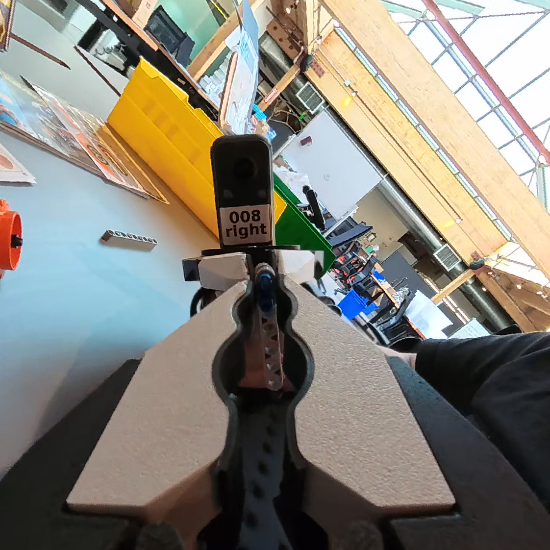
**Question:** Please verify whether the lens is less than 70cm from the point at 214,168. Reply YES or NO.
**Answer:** YES

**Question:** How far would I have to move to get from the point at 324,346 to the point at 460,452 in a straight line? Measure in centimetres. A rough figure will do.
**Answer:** approx. 4cm

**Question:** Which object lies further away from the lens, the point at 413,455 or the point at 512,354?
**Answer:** the point at 512,354

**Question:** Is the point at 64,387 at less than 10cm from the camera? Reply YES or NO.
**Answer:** NO

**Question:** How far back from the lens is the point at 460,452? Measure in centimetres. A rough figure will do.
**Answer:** approx. 7cm

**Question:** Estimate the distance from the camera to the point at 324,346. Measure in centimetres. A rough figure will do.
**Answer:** approx. 10cm

